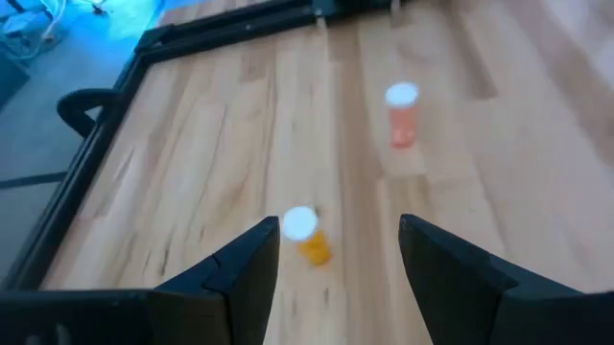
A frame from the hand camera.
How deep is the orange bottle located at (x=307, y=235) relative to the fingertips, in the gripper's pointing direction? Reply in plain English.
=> Looking down the gripper's axis, the fingertips are behind the orange bottle located at (x=307, y=235) by 3.5 in.
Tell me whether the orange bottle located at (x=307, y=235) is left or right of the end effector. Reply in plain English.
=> The orange bottle located at (x=307, y=235) lies to the gripper's left.
